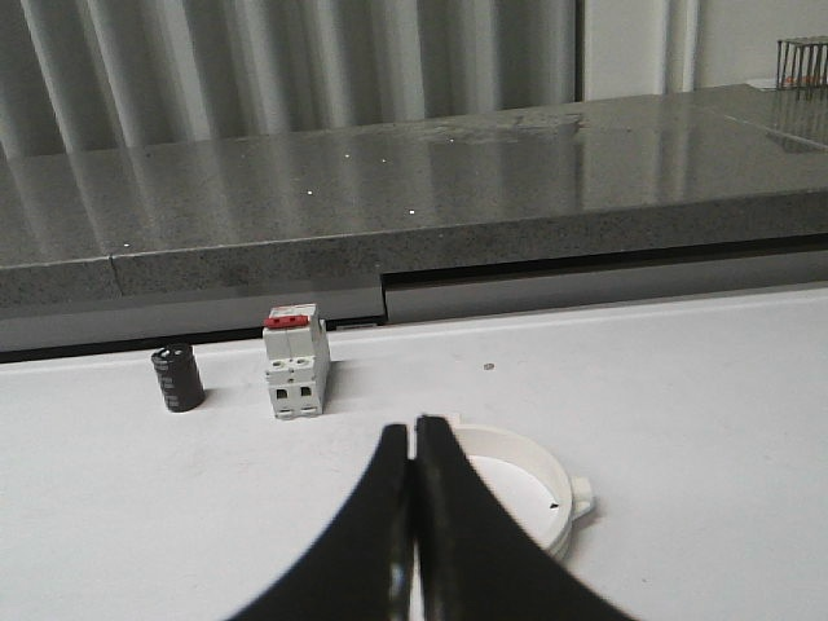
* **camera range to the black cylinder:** 485 mm.
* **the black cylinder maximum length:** 52 mm.
